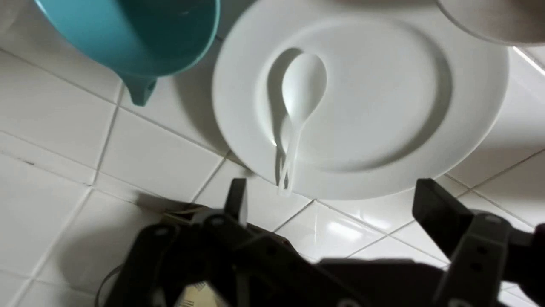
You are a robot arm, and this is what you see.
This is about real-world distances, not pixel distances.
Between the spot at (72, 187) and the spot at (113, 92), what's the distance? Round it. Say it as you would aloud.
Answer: sixteen centimetres
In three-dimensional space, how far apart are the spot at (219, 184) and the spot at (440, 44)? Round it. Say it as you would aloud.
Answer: twenty-four centimetres
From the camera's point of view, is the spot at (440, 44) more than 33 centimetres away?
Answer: no
